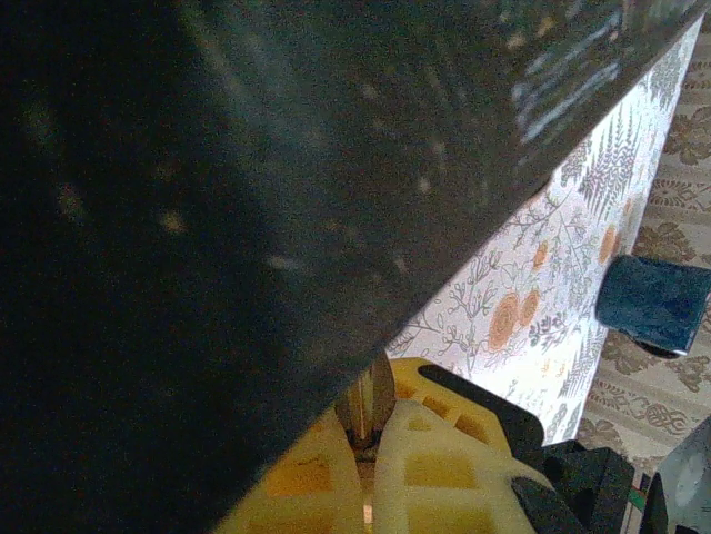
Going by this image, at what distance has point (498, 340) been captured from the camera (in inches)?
10.95

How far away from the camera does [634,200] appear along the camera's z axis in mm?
461

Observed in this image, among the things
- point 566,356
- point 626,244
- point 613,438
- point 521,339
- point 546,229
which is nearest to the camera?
point 546,229

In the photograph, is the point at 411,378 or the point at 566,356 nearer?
the point at 411,378

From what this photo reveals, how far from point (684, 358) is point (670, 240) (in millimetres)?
148

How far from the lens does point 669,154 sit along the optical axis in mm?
539

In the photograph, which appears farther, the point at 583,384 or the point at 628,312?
the point at 583,384

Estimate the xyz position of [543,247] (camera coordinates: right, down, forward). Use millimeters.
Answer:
(125, -14, 293)

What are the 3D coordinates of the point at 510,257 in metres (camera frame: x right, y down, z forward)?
(0.090, -0.006, 0.256)

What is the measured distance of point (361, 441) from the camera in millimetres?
91

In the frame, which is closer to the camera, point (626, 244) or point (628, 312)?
point (628, 312)

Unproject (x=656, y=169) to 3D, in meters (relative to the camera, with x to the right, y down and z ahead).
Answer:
(0.347, -0.115, 0.501)

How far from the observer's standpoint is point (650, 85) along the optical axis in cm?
38.6

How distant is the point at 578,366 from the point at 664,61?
31.4cm

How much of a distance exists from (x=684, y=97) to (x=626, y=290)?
283 millimetres

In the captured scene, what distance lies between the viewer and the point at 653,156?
474 mm

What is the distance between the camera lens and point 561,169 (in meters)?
0.28

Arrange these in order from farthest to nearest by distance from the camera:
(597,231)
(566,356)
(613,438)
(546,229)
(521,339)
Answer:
(613,438)
(566,356)
(597,231)
(521,339)
(546,229)

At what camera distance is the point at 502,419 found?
4.68 inches

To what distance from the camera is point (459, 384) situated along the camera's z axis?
12.8 centimetres

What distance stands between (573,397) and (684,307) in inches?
6.40

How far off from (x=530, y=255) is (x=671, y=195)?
15.40 inches

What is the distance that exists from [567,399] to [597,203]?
23.7 cm
